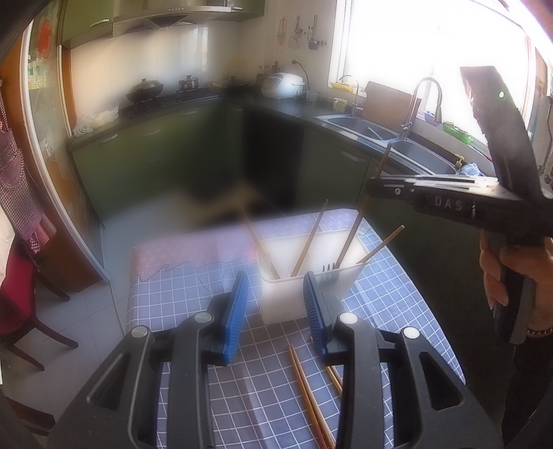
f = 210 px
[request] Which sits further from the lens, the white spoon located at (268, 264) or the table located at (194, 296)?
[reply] the table
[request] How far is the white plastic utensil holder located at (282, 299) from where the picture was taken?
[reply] around 260 millimetres
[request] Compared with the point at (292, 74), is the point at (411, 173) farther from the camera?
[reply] nope
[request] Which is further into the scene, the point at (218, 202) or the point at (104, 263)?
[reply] the point at (218, 202)
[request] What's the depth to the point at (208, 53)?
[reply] around 1485 millimetres
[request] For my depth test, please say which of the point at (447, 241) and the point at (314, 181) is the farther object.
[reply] the point at (314, 181)
